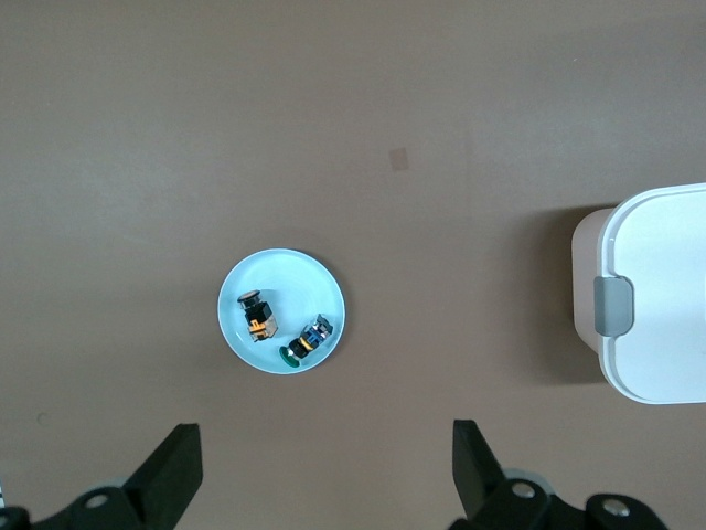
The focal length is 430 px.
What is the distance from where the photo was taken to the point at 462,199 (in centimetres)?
59.6

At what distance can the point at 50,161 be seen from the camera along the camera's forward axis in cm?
62.3

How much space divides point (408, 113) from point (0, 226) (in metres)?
0.631

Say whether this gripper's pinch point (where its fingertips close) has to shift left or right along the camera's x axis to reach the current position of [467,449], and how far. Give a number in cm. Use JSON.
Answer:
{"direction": "right", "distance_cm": 4.4}

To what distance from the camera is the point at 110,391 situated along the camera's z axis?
669mm

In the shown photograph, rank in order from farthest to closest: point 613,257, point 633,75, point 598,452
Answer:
point 598,452 → point 633,75 → point 613,257

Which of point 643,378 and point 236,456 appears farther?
point 236,456

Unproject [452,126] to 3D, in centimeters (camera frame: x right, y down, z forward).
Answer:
(13.2, -19.6, 58.3)

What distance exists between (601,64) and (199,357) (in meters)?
0.702

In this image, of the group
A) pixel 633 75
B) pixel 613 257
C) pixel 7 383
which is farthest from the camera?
pixel 7 383

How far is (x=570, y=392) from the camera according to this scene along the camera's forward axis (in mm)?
626

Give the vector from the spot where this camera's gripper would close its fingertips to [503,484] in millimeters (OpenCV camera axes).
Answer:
(47, -8, -57)

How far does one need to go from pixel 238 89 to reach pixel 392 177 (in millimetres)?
246

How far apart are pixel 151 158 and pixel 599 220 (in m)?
0.598

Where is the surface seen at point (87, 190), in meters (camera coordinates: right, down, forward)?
(-0.397, -0.117, 0.626)

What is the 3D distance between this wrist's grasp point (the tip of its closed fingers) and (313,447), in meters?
0.545

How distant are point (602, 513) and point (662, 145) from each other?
0.636 m

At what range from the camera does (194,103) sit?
1.964ft

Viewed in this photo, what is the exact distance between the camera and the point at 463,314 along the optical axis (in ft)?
2.030

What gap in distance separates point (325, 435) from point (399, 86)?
0.522 m

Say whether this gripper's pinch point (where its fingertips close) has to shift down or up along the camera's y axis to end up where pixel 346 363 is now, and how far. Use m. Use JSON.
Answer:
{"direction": "down", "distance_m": 0.078}

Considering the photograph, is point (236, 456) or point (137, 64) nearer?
point (137, 64)

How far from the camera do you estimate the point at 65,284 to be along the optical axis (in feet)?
2.127

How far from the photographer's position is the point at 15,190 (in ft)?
2.074

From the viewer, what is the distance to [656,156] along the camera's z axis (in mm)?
572

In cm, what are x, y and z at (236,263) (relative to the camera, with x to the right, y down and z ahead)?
(-17.6, -0.9, 62.8)
